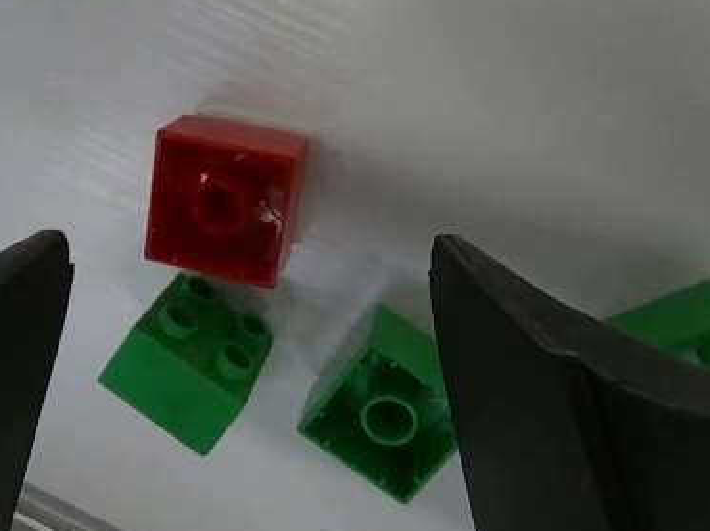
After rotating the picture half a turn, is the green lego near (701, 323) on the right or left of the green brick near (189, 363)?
Left.
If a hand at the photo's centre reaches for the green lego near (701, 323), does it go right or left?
Right.
